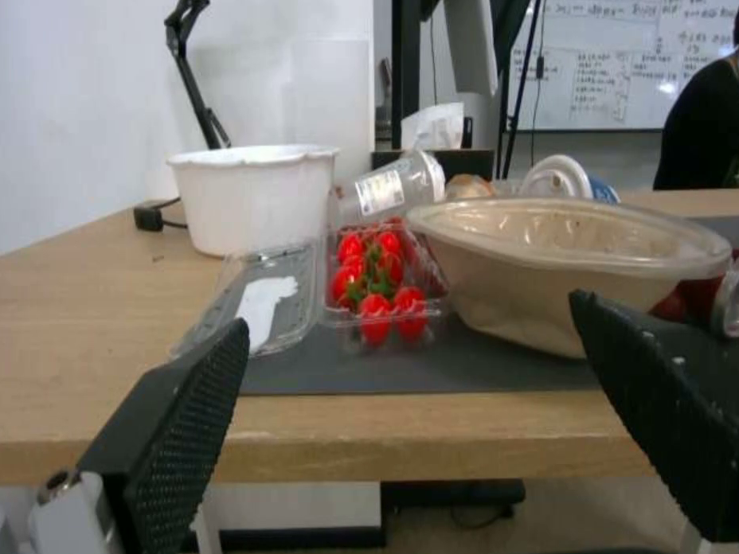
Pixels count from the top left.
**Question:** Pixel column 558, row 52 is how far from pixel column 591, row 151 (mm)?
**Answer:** around 724 millimetres

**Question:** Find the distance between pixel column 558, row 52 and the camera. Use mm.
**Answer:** around 2400 millimetres

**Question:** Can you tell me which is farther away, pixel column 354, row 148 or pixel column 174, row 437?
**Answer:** pixel column 354, row 148

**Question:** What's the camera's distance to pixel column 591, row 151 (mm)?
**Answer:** around 2832 millimetres

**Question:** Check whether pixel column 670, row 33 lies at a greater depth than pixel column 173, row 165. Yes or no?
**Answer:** yes

